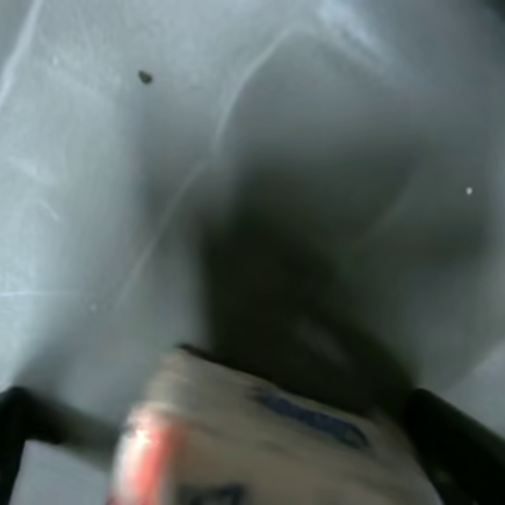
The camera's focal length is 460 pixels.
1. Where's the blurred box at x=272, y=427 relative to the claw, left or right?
right
